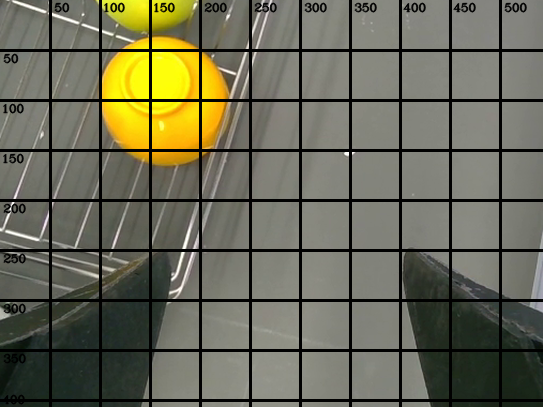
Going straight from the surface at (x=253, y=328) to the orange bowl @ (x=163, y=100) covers 22cm.
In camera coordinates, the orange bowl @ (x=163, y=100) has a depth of 33cm.
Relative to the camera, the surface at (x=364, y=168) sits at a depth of 42cm.
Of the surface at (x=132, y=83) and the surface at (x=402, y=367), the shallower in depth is the surface at (x=132, y=83).
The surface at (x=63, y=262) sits 39cm from the camera.
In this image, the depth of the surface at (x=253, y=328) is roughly 40cm.
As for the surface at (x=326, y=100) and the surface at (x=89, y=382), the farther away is the surface at (x=326, y=100).
